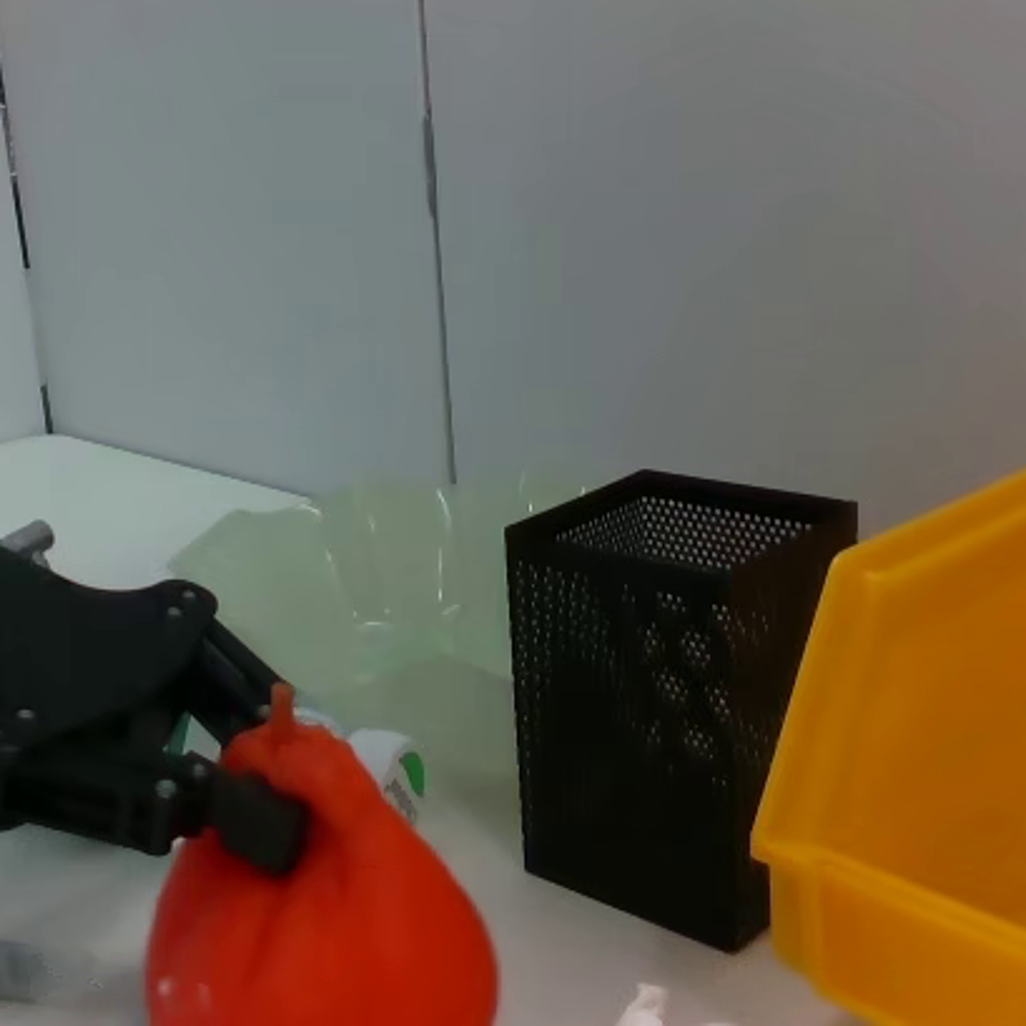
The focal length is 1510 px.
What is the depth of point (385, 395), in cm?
80.5
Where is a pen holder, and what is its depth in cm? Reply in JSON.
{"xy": [663, 593], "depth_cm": 40.3}
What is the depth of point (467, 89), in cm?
70.4
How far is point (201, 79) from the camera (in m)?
0.862
